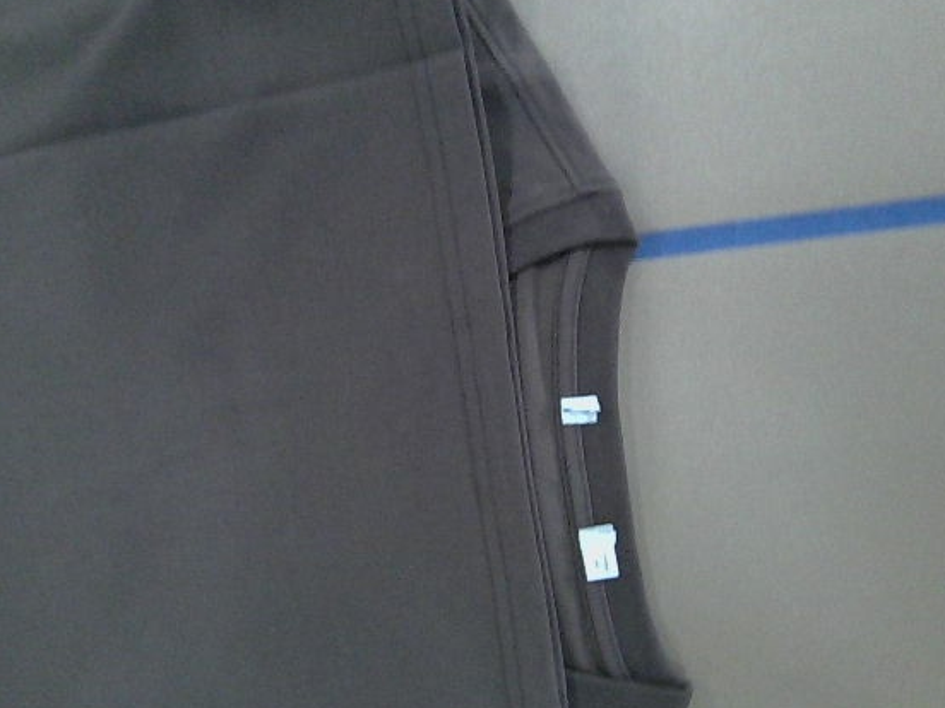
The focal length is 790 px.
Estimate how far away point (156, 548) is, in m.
0.315
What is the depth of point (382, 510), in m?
0.301
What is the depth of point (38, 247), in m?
0.315
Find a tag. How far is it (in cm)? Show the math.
Position in the image: (598, 539)
Opposite edges: (596, 525), (603, 579)
Size in pixels = sqrt((603 - 596)^2 + (579 - 525)^2) = 54 px
Real size ≈ 2.0 cm
Depth = focal length * real size / size in pixels = 790 * 2.0 / 54 = 29.3 cm
